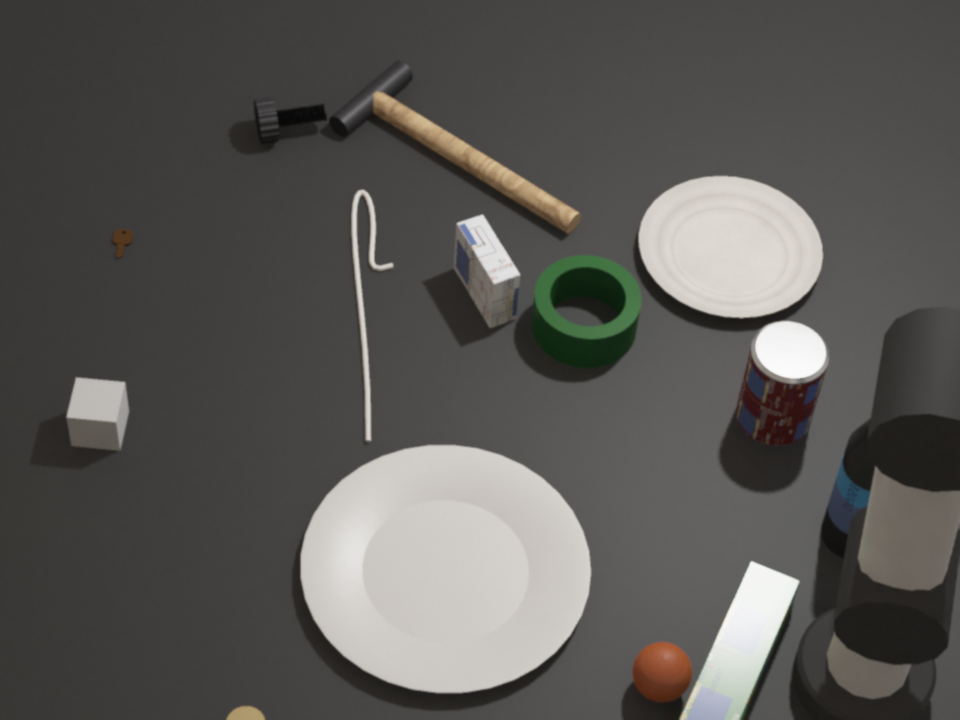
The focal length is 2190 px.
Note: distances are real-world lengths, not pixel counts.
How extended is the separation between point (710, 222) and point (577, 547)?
44.0cm

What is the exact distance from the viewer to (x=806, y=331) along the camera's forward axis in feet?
6.840

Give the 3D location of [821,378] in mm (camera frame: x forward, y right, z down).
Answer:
(2070, 322, 17)

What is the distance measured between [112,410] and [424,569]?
0.332m

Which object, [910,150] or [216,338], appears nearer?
[216,338]

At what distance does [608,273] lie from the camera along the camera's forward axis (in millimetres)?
2198

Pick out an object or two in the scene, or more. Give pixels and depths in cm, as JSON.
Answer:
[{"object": "plate", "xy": [730, 246], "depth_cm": 228.4}]

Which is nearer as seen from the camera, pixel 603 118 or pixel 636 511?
pixel 636 511

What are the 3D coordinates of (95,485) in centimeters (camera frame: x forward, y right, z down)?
(207.1, -36.3, 11.9)

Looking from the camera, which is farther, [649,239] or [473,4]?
[473,4]

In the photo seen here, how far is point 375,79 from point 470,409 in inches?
17.13

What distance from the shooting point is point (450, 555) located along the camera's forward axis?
2.039 metres

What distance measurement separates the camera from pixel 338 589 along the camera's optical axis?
2003 millimetres

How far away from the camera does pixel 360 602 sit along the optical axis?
2.000 m

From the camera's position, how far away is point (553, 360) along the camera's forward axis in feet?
7.177

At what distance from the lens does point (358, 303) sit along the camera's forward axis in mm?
2214

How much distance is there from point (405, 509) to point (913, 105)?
78.1 cm

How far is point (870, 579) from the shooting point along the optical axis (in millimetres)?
1803
